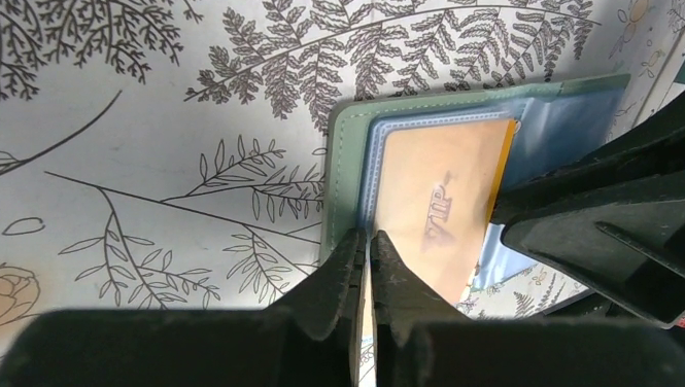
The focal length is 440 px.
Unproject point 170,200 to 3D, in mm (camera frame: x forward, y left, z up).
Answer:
(113, 42, -2)

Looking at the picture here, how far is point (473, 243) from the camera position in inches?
7.16

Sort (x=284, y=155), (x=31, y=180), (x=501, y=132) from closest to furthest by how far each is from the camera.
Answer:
(x=31, y=180), (x=284, y=155), (x=501, y=132)

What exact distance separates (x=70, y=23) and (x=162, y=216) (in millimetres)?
48

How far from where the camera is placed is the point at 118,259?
11.3 cm

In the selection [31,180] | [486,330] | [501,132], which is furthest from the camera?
[501,132]

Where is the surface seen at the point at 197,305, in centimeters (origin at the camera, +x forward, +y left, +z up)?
(13.4, 4.3, -3.3)

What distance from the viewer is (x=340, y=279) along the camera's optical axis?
97mm

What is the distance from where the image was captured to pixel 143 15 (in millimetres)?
89

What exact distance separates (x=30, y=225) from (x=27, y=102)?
28 millimetres

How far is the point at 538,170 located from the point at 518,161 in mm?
18

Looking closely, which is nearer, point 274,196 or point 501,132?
point 274,196

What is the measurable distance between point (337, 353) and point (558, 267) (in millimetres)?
134

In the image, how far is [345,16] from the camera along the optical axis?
0.366 ft

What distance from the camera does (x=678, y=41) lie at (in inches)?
8.48

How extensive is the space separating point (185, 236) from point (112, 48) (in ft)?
0.165

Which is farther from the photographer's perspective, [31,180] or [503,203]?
[503,203]

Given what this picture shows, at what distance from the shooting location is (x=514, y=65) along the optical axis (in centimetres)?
15.6

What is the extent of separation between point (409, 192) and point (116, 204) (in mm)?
88

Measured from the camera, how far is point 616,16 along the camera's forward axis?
0.175 m

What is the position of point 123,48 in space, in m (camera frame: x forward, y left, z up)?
(0.090, 0.044, 0.029)

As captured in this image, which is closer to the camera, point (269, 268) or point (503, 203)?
point (269, 268)

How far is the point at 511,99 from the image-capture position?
0.157 meters
